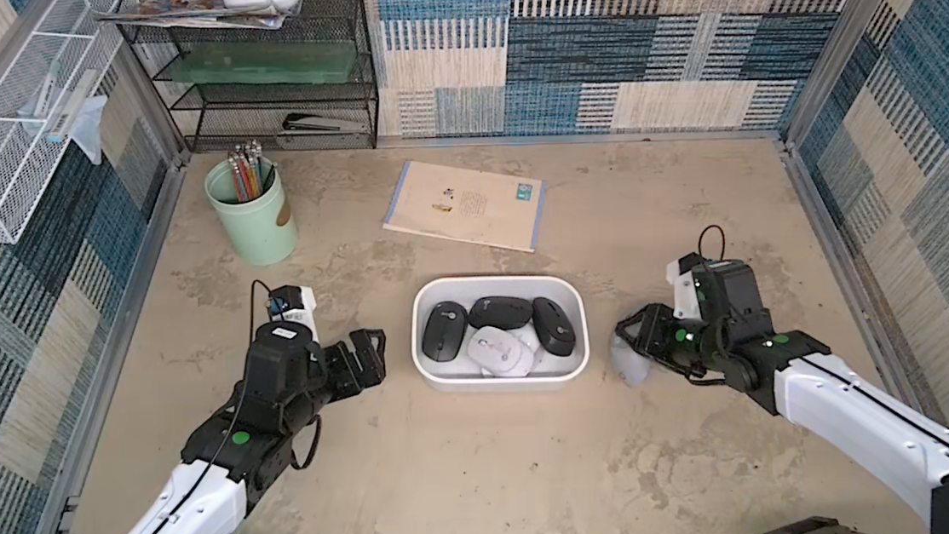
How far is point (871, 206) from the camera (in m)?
1.050
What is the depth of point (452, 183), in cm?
116.3
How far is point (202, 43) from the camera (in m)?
1.090
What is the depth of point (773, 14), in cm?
107.3
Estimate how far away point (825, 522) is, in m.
0.669
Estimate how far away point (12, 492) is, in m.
0.812
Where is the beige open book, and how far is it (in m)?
(431, 200), 1.129 m
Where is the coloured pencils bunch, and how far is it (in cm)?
(250, 174), 97.5 cm
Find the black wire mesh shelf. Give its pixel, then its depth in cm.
(307, 82), 94.9 cm
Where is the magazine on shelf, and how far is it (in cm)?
(192, 8), 93.4 cm
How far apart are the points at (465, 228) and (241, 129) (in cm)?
48.6
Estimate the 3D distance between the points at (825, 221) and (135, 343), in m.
1.174
